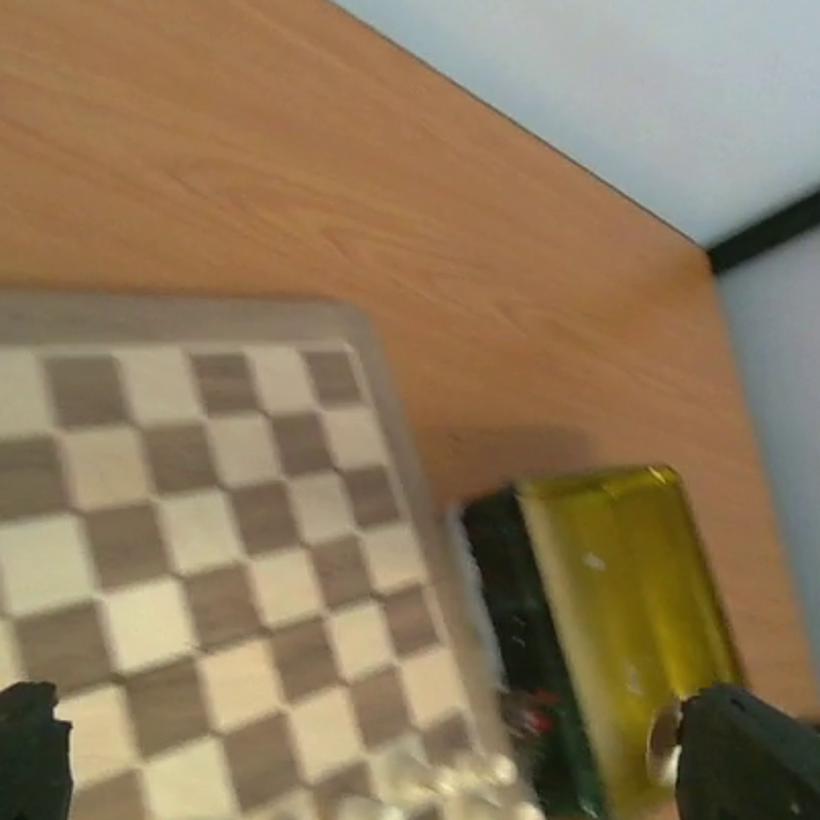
<question>State the lateral offset of the board @ (151, 505) with respect to the gripper tips. (Unit: mm)</question>
<answer>82 millimeters left, roughly.</answer>
<question>I need the approach-axis distance from the fingertips to the board @ (151, 505). (Unit: mm)</question>
<answer>Close to 185 millimeters.</answer>
